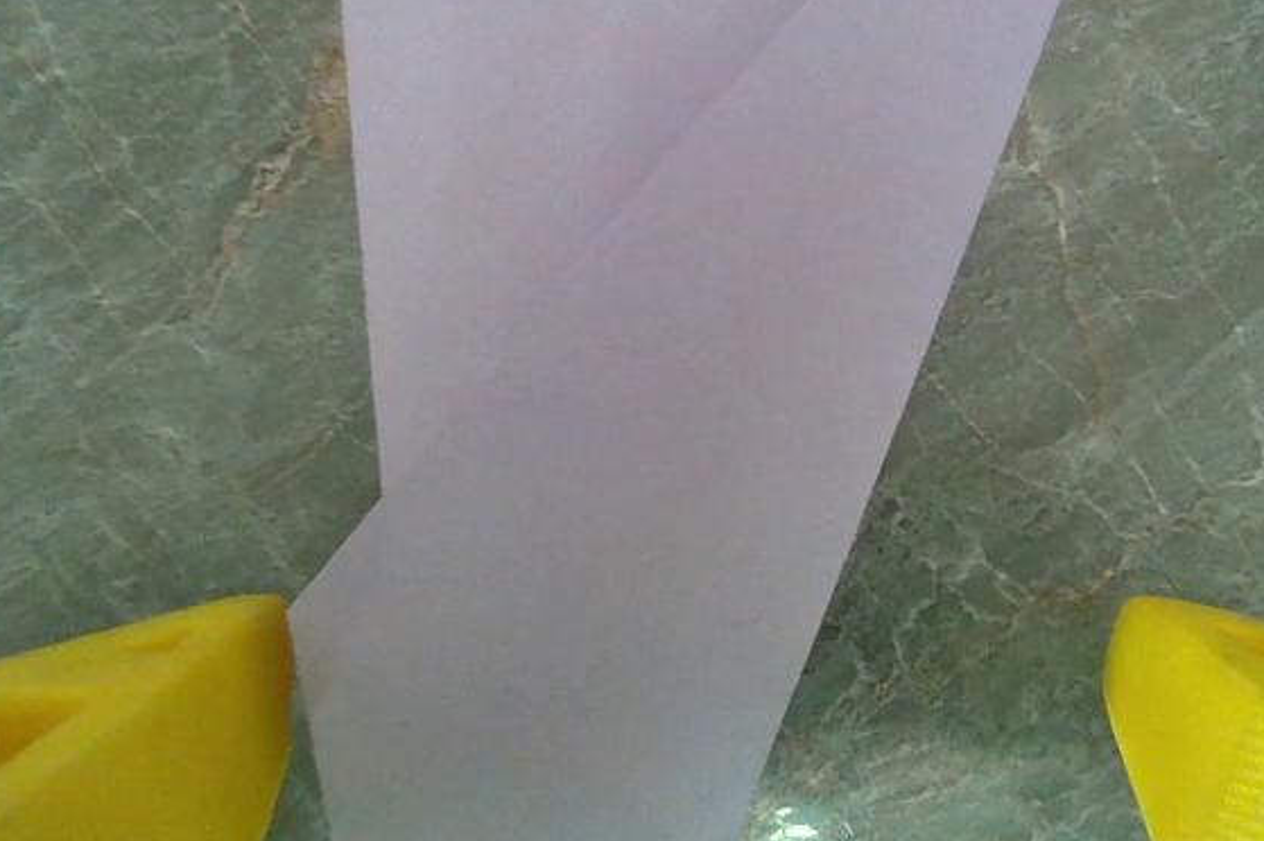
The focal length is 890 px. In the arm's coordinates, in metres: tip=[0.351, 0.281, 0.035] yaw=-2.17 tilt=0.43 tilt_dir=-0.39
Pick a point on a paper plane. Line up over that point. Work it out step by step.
Paper plane: pixel (672, 385)
Spot straight below the gripper: (719, 586)
Offset right in the image ≈ -0.005 m
Offset up in the image ≈ 0.025 m
Image right, in the arm's axes = (cos(yaw), sin(yaw)) = (cos(-2.17), sin(-2.17)) = (-0.564, -0.826)
Image up, in the arm's axes = (-sin(yaw), cos(yaw)) = (0.826, -0.564)
Move = offset right × image right + offset up × image up = -0.005 × (-0.564, -0.826) + 0.025 × (0.826, -0.564) = (0.023, -0.010) m
New position = tip + move = (0.351, 0.281) + (0.023, -0.010) = (0.374, 0.271) m
Distance to move = √(0.023² + (-0.010)²) = 0.025 m
Lined up already (within 0.02 m)? 0.025 ≥ 0.02, so no
